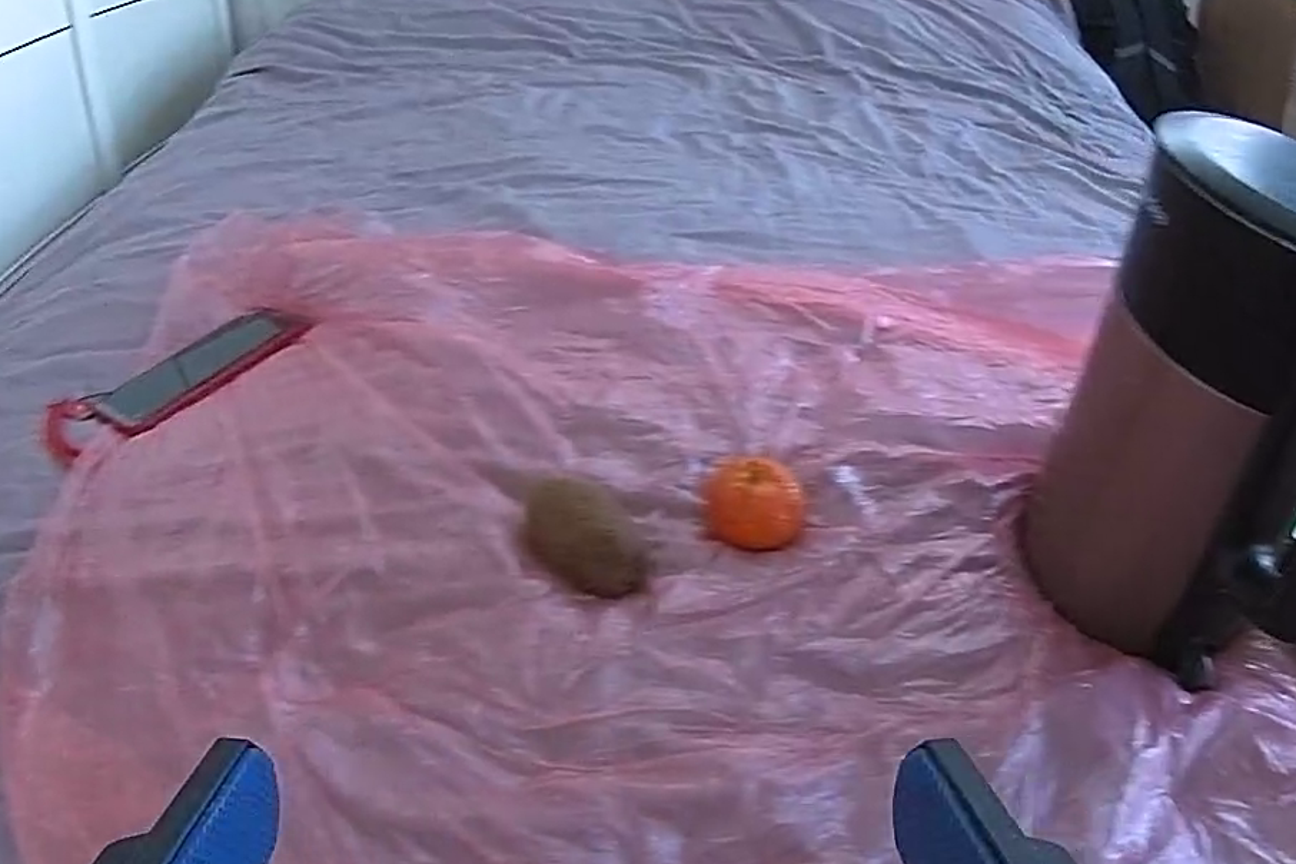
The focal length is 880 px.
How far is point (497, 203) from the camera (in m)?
0.73
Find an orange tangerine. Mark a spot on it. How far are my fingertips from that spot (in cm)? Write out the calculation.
Where the fingertips would meet: pixel (571, 740), depth ≈ 13.1 cm
Orange tangerine: pixel (756, 502), depth ≈ 40.7 cm
Ahead = object depth − fingertip depth = 40.7 − 13.1 = 27.6 cm
Right of the fingertips ≈ 8.6 cm
Down from the fingertips ≈ -3.9 cm
Distance = √(ahead² + right² + down²) = √(27.6² + 8.6² + (-3.9)²) = 29.2 cm
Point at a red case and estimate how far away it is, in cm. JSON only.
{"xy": [188, 385], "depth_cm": 56.0}
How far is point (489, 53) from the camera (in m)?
1.20
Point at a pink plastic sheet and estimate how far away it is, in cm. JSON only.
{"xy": [602, 836], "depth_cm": 30.3}
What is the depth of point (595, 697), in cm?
35.4
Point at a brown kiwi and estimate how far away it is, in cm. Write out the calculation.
Position in the image: (584, 538)
Opposite edges: (533, 488), (638, 593)
Size in the image = √((638 − 533)² + (593 − 488)²) = 148 px
Real size ≈ 7.2 cm
Distance from the camera = focal length × real size ÷ size in the image = 880 × 7.2 ÷ 148 = 42.8 cm
